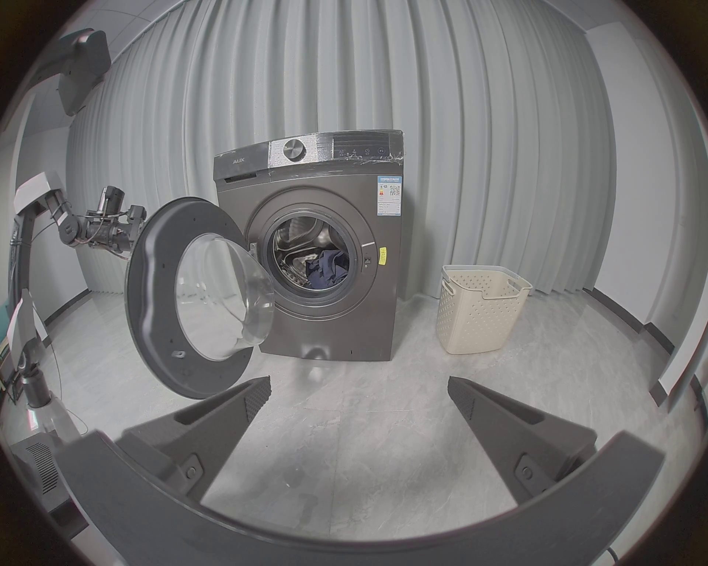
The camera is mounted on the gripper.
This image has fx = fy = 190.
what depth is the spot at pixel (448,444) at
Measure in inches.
The depth is 17.6 in.
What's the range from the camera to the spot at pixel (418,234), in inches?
Roughly 41.5 in.
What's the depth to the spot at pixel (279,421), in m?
0.542 m from the camera.
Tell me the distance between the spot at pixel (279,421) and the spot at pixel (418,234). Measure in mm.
They're about 1106 mm apart.
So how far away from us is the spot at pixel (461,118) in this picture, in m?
I'd say 0.739 m.
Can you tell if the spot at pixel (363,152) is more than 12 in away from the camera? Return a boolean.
True
